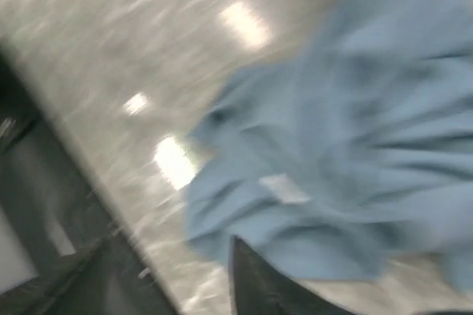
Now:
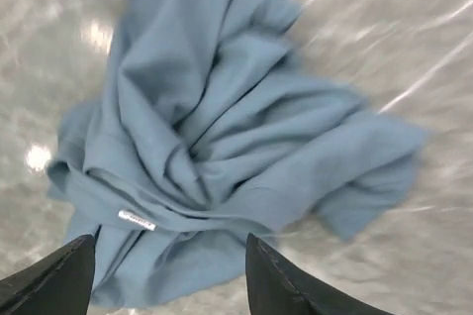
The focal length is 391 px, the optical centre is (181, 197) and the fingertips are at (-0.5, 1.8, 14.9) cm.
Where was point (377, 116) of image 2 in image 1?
out of view
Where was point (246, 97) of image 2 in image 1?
[431, 119]
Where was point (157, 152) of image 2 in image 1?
[336, 136]
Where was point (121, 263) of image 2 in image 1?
[234, 222]
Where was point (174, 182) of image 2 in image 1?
[332, 170]
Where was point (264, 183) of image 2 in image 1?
[410, 204]
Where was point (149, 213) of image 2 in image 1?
[301, 188]
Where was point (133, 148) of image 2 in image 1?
[308, 124]
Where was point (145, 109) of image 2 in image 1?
[339, 94]
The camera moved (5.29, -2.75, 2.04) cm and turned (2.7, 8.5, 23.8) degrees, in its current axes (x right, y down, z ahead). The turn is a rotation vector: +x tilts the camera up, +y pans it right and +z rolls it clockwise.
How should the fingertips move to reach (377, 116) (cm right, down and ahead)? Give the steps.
Match in image 1: out of view, so can't triangulate
Depth by eye ≈ 25.3 cm
Right of the camera = (x - centre x) × depth / focal length = (377 - 181) × 25.3 / 391 = 12.7 cm
Down from the camera = (y - centre y) × depth / focal length = (116 - 197) × 25.3 / 391 = -5.2 cm
From the fingertips = (right, down, depth) - fingertips = (12.7, -5.2, 25.3) - (-0.5, 1.8, 14.9) = (13.2, -7.0, 10.4) cm
Would closing now pinch that exact spot? no
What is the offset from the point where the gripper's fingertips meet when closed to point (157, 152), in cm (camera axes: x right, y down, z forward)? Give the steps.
Match in image 1: (336, 136)
Lens distortion: small
With the camera's turn undone = (336, 136) rotated by (-2.7, -8.5, -23.8) degrees = (241, 113)
Disparity in x = 241 - 157 = 84 px
Pixels from centre = 241 - 181 = 60 px
Depth = (focal length × move right - pixels from centre × move ahead) / disparity = (391 × 5.29 - 60 × 2.04) / 84 = (2068.39 - 122.4) / 84 = 1945.99 / 84 = 23.2 cm
Right of the camera = (x - centre x) × depth / focal length = (157 - 181) × 23.2 / 391 = -1.4 cm
Down from the camera = (y - centre y) × depth / focal length = (152 - 197) × 23.2 / 391 = -2.7 cm
From the fingertips = (right, down, depth) - fingertips = (-1.4, -2.7, 23.2) - (-0.5, 1.8, 14.9) = (-0.9, -4.5, 8.3) cm
Would closing now pinch that exact spot? no
